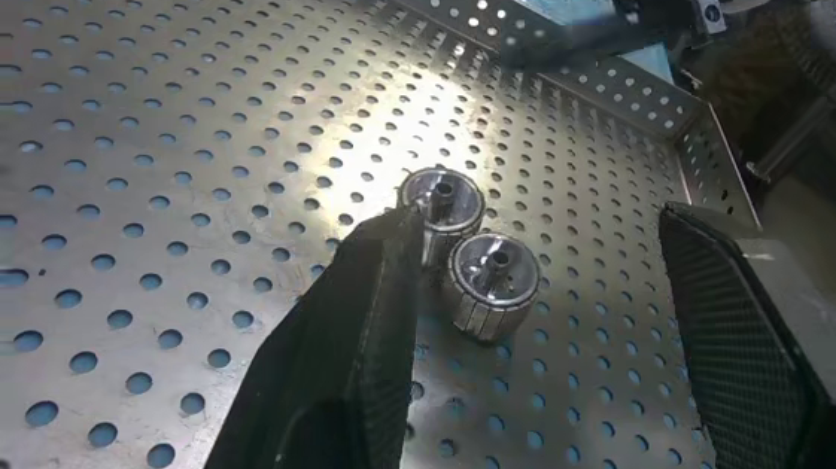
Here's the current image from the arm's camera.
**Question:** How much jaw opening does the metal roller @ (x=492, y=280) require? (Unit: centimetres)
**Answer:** 3.3 cm

